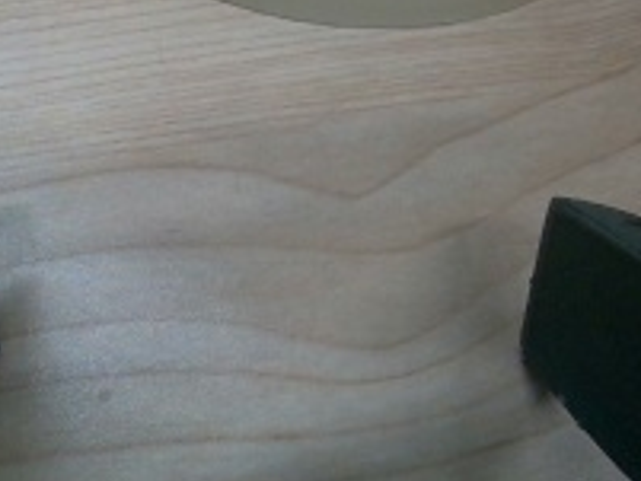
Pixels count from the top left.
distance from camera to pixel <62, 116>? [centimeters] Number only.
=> 11.8
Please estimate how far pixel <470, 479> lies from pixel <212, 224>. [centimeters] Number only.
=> 5.4
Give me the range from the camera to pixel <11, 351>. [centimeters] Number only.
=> 10.0
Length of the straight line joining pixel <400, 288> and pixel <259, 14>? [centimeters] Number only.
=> 6.0
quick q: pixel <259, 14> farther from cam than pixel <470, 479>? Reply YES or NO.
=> YES
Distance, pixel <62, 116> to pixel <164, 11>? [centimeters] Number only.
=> 3.0
